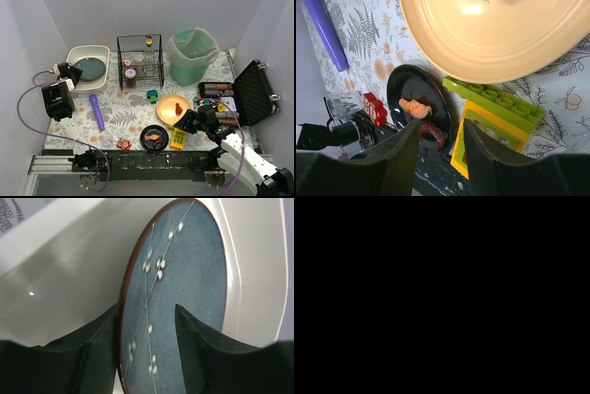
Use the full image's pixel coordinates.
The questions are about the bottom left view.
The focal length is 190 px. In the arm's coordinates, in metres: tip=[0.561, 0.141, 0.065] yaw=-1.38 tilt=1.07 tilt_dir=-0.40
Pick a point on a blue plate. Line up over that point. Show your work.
Blue plate: at (184, 265)
Going straight down, the gripper lands at: (149, 309)
Error right in the image ~ 0.044 m
Error up in the image ~ 0.036 m
Image right, in the arm's axes = (cos(yaw), sin(yaw)) = (cos(-1.38), sin(-1.38)) = (0.190, -0.982)
Image up, in the arm's axes = (-sin(yaw), cos(yaw)) = (0.982, 0.190)
Move = error right * image right + error up * image up = 0.044 * (0.190, -0.982) + 0.036 * (0.982, 0.190) = (0.044, -0.036) m
Goal = tip + move = (0.561, 0.141) + (0.044, -0.036) = (0.605, 0.105) m
Distance to move = sqrt(0.044**2 + (-0.036)**2) = 0.057 m
Already lined up (within 0.02 m)? 0.057 >= 0.02, so no
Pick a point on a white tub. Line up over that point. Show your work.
White tub: at (97, 241)
Going straight down, the gripper lands at: (149, 309)
Error right in the image ~ -0.026 m
Error up in the image ~ 0.054 m
Image right, in the arm's axes = (cos(yaw), sin(yaw)) = (cos(-1.38), sin(-1.38)) = (0.190, -0.982)
Image up, in the arm's axes = (-sin(yaw), cos(yaw)) = (0.982, 0.190)
Move = error right * image right + error up * image up = -0.026 * (0.190, -0.982) + 0.054 * (0.982, 0.190) = (0.048, 0.036) m
Goal = tip + move = (0.561, 0.141) + (0.048, 0.036) = (0.609, 0.177) m
Distance to move = sqrt(0.048**2 + 0.036**2) = 0.060 m
Already lined up (within 0.02 m)? 0.060 >= 0.02, so no
